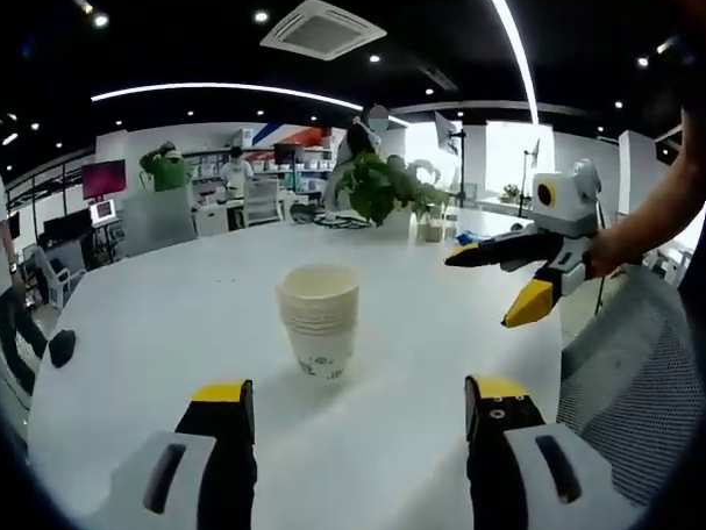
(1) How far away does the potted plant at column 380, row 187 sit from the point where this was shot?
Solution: roughly 74.0cm
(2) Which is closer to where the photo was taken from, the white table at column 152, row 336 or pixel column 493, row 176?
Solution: the white table at column 152, row 336
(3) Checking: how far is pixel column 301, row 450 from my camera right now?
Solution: roughly 16.4cm
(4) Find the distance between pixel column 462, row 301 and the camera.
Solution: roughly 40.9cm
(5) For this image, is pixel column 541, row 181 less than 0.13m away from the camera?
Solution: no
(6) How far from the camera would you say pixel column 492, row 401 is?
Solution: roughly 7.6cm
